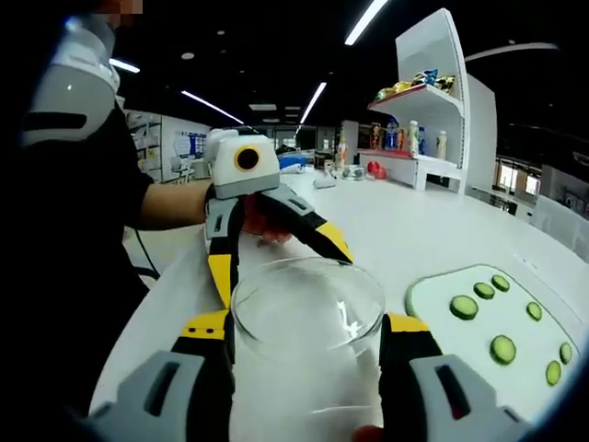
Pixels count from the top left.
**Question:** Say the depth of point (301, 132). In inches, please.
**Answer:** Approximately 245.9 inches.

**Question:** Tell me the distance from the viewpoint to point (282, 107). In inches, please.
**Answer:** The camera is 231.4 inches from point (282, 107).

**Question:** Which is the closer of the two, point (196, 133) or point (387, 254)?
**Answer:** It's point (387, 254).

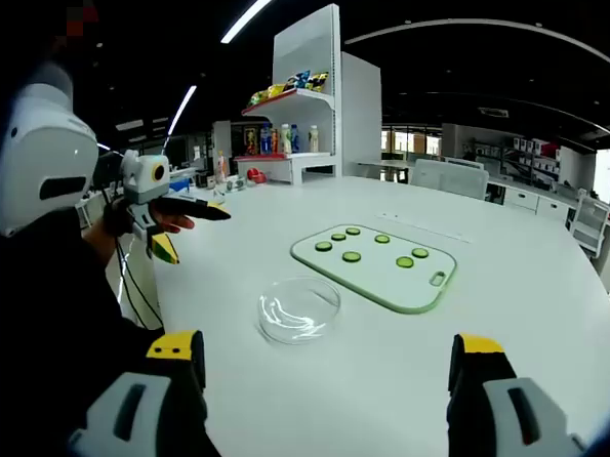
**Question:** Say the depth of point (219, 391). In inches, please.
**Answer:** Approximately 6.1 inches.

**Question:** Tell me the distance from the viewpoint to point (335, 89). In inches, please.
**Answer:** The camera is 47.2 inches from point (335, 89).

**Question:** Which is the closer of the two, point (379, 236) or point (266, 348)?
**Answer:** It's point (266, 348).

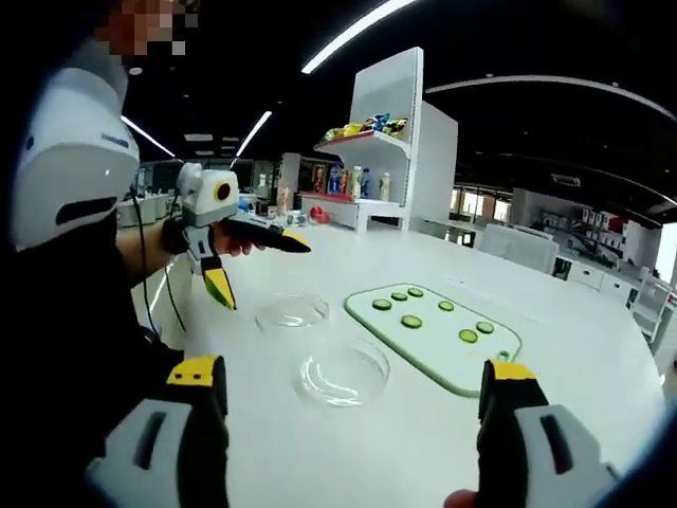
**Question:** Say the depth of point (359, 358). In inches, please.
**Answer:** Approximately 10.1 inches.

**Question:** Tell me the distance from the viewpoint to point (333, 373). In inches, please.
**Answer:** The camera is 8.9 inches from point (333, 373).

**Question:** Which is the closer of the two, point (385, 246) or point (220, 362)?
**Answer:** It's point (220, 362).

